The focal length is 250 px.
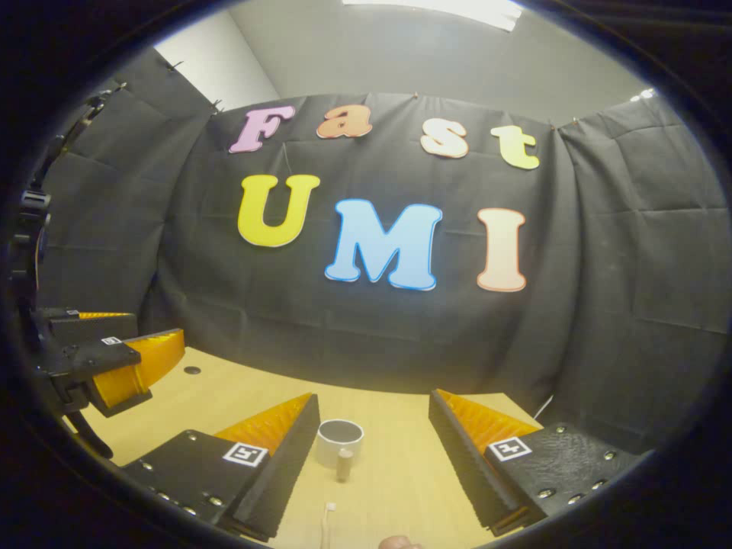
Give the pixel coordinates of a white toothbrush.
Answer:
(324, 523)

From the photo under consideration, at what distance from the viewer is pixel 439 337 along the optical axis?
73.3cm

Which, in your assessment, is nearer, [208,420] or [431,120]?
[208,420]

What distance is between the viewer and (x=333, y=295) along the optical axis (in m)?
0.796

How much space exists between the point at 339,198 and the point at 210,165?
71.1 cm

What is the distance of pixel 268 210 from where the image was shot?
2.838 ft

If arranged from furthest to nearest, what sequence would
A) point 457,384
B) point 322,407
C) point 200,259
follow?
point 200,259
point 457,384
point 322,407

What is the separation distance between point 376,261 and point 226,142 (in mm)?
1011

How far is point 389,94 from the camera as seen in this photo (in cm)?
90.1

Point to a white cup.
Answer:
(339, 441)

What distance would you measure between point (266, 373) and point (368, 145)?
3.283 feet

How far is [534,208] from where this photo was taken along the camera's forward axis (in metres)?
0.739

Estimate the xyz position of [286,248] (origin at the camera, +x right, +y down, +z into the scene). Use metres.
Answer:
(-0.283, -0.107, 0.836)

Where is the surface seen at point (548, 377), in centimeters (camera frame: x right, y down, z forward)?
(67.2, 43.0, 64.2)

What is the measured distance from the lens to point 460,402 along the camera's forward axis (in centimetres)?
11.1

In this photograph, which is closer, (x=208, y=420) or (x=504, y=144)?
(x=208, y=420)

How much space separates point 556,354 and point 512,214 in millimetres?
607

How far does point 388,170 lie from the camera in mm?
831

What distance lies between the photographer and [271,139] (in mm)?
918
